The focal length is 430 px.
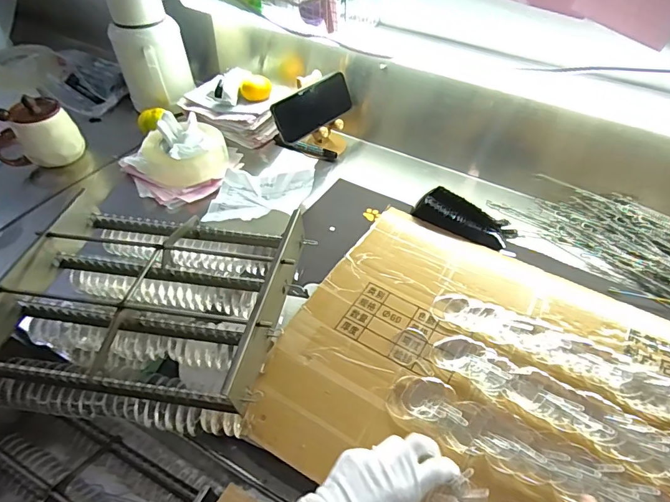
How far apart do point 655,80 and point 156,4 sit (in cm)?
88.4

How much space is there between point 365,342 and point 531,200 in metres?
0.414

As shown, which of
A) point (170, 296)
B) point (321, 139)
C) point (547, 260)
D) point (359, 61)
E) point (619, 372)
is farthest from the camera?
point (321, 139)

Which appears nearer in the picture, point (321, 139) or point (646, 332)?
point (646, 332)

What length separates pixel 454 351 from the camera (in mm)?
535

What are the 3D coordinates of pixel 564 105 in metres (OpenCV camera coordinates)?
(0.443, -0.281, 0.796)

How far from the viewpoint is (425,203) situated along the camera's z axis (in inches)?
27.43

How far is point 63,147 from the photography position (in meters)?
0.833

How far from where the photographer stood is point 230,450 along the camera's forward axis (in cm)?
48.2

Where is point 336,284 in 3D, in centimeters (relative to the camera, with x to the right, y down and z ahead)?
(0.4, 4.8, 61.9)

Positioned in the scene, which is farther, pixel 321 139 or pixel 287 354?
pixel 321 139

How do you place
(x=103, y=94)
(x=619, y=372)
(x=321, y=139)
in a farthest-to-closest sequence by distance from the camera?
(x=103, y=94), (x=321, y=139), (x=619, y=372)

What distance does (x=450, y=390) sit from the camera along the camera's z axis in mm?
501

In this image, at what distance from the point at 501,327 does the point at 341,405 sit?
0.227 metres

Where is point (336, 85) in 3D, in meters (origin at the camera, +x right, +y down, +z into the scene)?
(0.006, -0.310, 0.814)

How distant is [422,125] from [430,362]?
20.98 inches

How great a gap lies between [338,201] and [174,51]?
500mm

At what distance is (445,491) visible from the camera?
0.421 m

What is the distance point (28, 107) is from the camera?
80.7 centimetres

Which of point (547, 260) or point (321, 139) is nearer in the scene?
point (547, 260)

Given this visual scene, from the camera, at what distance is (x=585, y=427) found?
0.464m

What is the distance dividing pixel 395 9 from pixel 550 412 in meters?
0.654

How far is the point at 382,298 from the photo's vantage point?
0.602 metres
